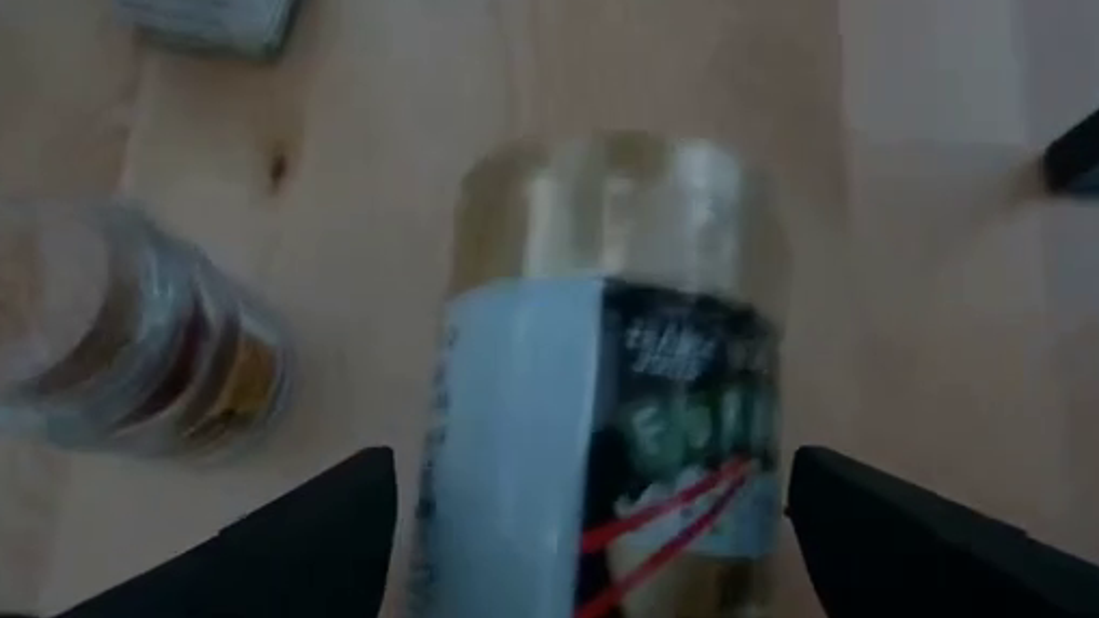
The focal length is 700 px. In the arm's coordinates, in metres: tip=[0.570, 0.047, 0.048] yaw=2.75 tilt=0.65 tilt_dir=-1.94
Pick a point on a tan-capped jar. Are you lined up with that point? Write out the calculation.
Tan-capped jar: at (614, 463)
Going straight down, the gripper lands at: (596, 474)
Offset right in the picture ≈ 0.000 m
Offset up in the picture ≈ -0.001 m
Picture right, in the arm's axes = (cos(yaw), sin(yaw)) = (cos(2.75), sin(2.75)) = (-0.924, 0.382)
Picture up, in the arm's axes = (-sin(yaw), cos(yaw)) = (-0.382, -0.924)
Move = offset right × picture right + offset up × picture up = 0.000 × (-0.924, 0.382) + (-0.001) × (-0.382, -0.924) = (0.000, 0.001) m
New position = tip + move = (0.570, 0.047) + (0.000, 0.001) = (0.570, 0.048) m
Distance to move = √(0.000² + 0.001²) = 0.001 m
Lined up (within 0.02 m)? 0.001 < 0.02, so yes
